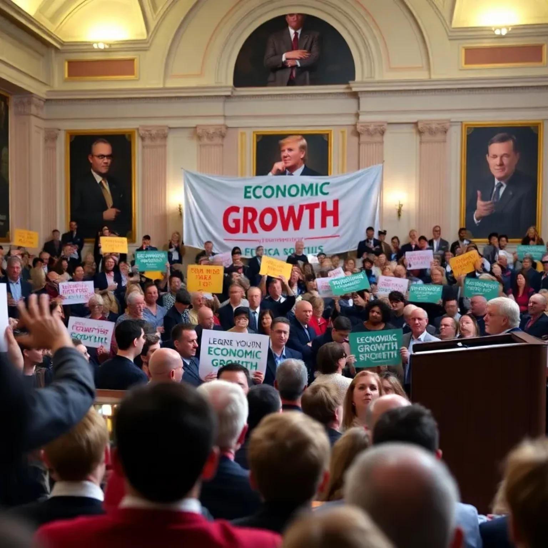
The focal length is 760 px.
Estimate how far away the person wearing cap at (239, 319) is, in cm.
769.9
